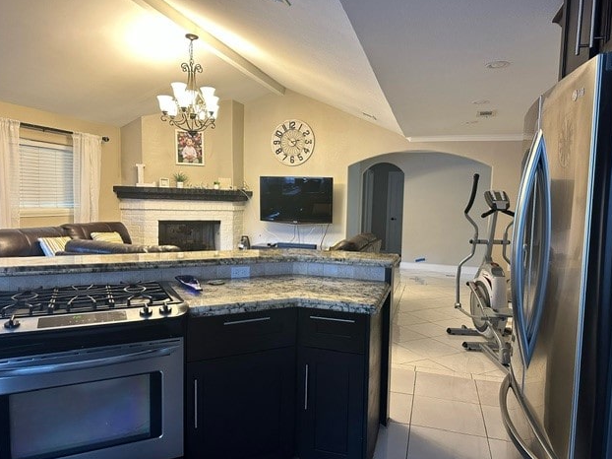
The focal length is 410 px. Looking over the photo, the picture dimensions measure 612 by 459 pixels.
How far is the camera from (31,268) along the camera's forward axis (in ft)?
6.53

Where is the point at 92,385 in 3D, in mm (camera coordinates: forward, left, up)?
(1644, 846, -620)

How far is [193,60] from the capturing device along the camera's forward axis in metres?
5.64

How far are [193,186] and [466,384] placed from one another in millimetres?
5642

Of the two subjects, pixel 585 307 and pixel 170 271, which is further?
pixel 170 271

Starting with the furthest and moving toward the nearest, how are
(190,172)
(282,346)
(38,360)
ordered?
(190,172) → (282,346) → (38,360)

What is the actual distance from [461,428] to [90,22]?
4.99m

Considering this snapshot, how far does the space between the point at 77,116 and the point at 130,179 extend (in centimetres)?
128

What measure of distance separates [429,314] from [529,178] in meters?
4.19

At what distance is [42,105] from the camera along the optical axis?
577 cm

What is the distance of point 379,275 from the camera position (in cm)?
246

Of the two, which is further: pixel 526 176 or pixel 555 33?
pixel 555 33

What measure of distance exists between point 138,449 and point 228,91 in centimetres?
633

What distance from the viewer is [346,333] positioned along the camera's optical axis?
6.42 ft

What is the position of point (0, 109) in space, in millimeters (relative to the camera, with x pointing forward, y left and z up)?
(5320, 3914, 1532)

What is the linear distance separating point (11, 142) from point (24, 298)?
15.1 feet

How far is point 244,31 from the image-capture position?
4.28 metres

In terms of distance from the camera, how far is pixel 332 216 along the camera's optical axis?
730 centimetres

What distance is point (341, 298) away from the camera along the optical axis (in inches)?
78.3

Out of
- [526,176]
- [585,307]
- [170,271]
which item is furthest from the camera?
[170,271]

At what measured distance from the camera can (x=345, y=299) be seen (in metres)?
1.97

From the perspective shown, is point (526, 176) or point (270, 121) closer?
point (526, 176)

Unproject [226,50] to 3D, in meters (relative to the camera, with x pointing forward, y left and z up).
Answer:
(5.47, 1.05, 2.37)
